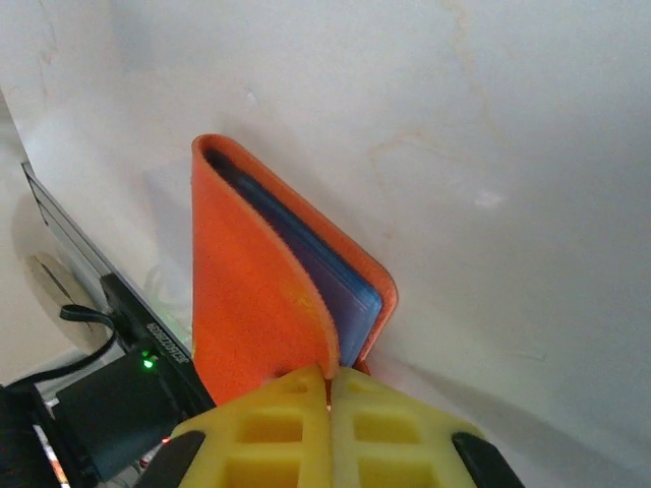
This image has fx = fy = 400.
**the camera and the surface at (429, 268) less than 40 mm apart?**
no

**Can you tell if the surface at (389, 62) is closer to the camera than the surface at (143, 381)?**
yes

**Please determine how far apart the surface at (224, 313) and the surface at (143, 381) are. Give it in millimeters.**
144 mm

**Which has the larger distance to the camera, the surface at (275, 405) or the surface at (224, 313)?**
the surface at (224, 313)

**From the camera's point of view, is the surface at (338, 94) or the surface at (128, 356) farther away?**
the surface at (128, 356)

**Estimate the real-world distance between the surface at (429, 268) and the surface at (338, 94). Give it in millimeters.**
41 mm

